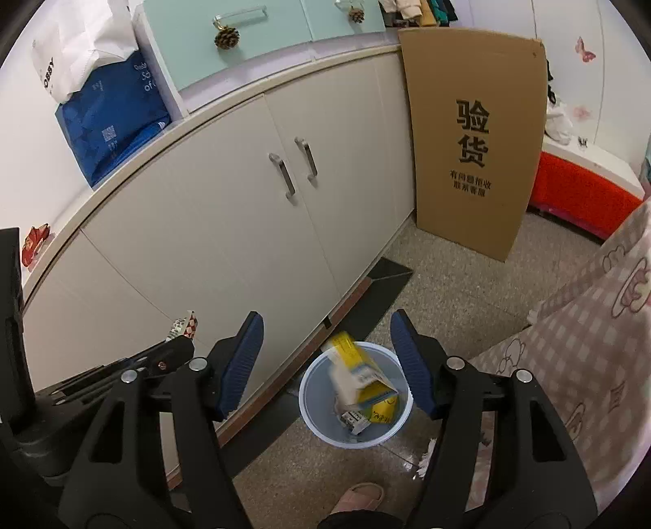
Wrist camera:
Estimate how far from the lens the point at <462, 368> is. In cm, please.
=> 6.9cm
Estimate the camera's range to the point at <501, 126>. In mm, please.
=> 519mm
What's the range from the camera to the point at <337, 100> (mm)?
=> 497mm
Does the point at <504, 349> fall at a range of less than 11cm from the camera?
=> No
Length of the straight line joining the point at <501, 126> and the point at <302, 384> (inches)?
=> 33.3in
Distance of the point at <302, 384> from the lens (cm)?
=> 49.3cm
